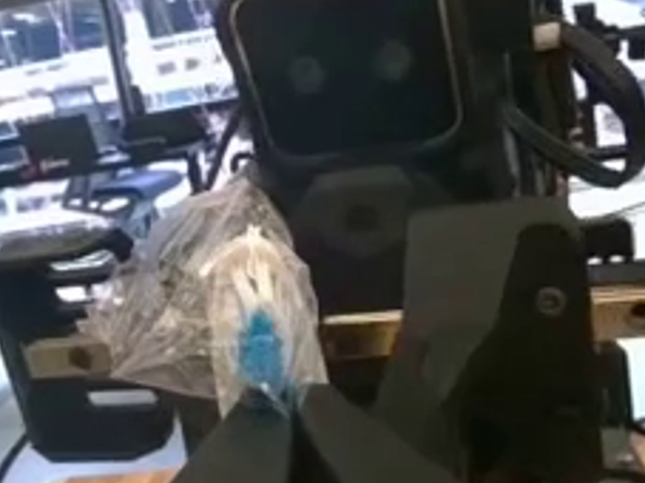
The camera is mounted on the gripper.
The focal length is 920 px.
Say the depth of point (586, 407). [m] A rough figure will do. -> 0.18 metres
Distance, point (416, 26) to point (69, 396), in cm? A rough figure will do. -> 12 centimetres
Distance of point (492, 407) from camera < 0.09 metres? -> nope
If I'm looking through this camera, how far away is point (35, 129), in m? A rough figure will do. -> 4.00 metres
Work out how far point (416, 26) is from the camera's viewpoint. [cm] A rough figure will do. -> 19 centimetres
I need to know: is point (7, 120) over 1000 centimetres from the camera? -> nope
